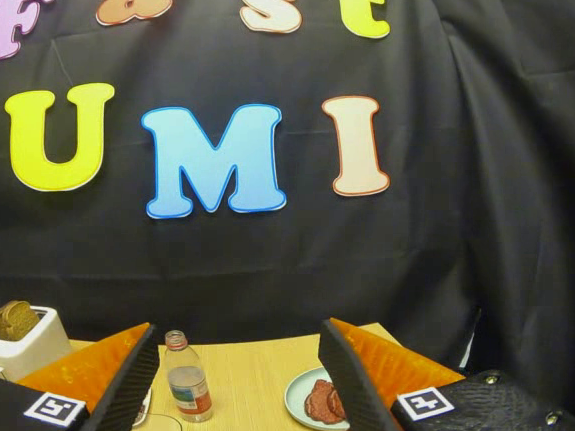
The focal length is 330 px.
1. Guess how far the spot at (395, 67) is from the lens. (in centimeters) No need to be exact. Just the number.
91
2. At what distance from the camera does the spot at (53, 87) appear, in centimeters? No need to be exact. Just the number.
64
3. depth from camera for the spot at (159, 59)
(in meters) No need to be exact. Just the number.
0.74
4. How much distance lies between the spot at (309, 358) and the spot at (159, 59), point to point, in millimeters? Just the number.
933
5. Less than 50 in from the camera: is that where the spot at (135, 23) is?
Yes.
